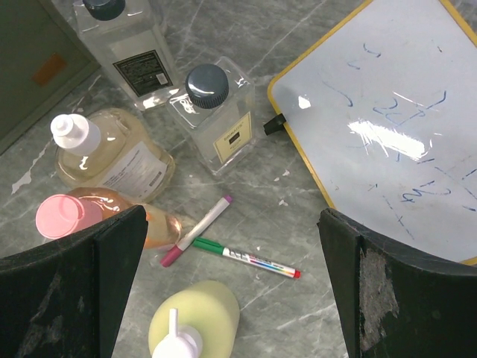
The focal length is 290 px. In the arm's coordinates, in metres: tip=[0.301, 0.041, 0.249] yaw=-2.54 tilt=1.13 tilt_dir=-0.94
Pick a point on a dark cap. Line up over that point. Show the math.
Dark cap: at (206, 82)
Spot straight below the gripper: (250, 235)
Gap right in the picture ≈ -0.033 m
Gap up in the picture ≈ 0.113 m
Picture right, in the arm's axes = (cos(yaw), sin(yaw)) = (cos(-2.54), sin(-2.54)) = (-0.824, -0.566)
Picture up, in the arm's axes = (-sin(yaw), cos(yaw)) = (0.566, -0.824)
Move = gap right × picture right + gap up × picture up = -0.033 × (-0.824, -0.566) + 0.113 × (0.566, -0.824) = (0.091, -0.074) m
Goal = tip + move = (0.301, 0.041) + (0.091, -0.074) = (0.392, -0.033) m
Distance to move = √(0.091² + (-0.074)²) = 0.117 m
Lined up already (within 0.02 m)? 0.117 ≥ 0.02, so no
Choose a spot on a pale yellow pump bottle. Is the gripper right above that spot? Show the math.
Pale yellow pump bottle: at (194, 324)
Spot straight below the gripper: (250, 235)
Gap right in the picture ≈ -0.044 m
Gap up in the picture ≈ -0.082 m
Picture right, in the arm's axes = (cos(yaw), sin(yaw)) = (cos(-2.54), sin(-2.54)) = (-0.824, -0.566)
Picture up, in the arm's axes = (-sin(yaw), cos(yaw)) = (0.566, -0.824)
Move = gap right × picture right + gap up × picture up = -0.044 × (-0.824, -0.566) + (-0.082) × (0.566, -0.824) = (-0.010, 0.092) m
Goal = tip + move = (0.301, 0.041) + (-0.010, 0.092) = (0.291, 0.133) m
Distance to move = √((-0.010)² + 0.092²) = 0.093 m
Lined up (within 0.02 m)? 0.093 ≥ 0.02, so no
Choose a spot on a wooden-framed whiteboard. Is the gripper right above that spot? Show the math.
Wooden-framed whiteboard: at (376, 102)
Spot straight below the gripper: (250, 235)
Gap right in the picture ≈ 0.144 m
Gap up in the picture ≈ 0.144 m
Picture right, in the arm's axes = (cos(yaw), sin(yaw)) = (cos(-2.54), sin(-2.54)) = (-0.824, -0.566)
Picture up, in the arm's axes = (-sin(yaw), cos(yaw)) = (0.566, -0.824)
Move = gap right × picture right + gap up × picture up = 0.144 × (-0.824, -0.566) + 0.144 × (0.566, -0.824) = (-0.037, -0.200) m
Goal = tip + move = (0.301, 0.041) + (-0.037, -0.200) = (0.264, -0.159) m
Distance to move = √((-0.037)² + (-0.200)²) = 0.203 m
Lined up (within 0.02 m)? 0.203 ≥ 0.02, so no
